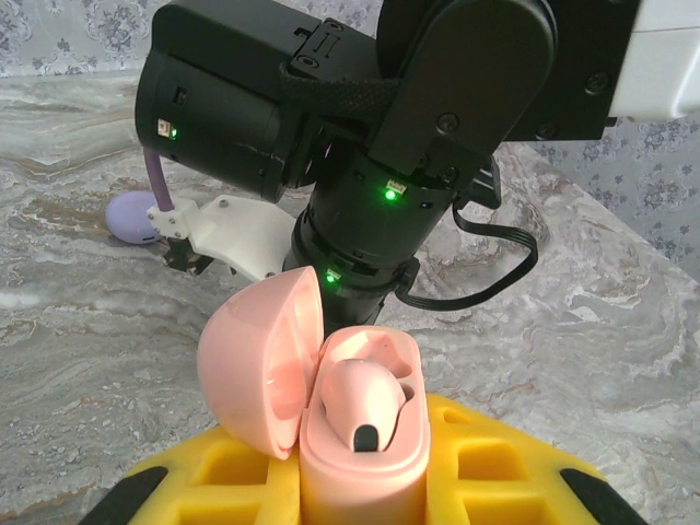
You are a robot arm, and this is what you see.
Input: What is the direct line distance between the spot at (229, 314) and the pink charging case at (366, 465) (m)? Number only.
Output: 0.032
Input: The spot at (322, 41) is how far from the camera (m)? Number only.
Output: 0.160
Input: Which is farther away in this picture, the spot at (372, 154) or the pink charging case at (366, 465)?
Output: spot at (372, 154)
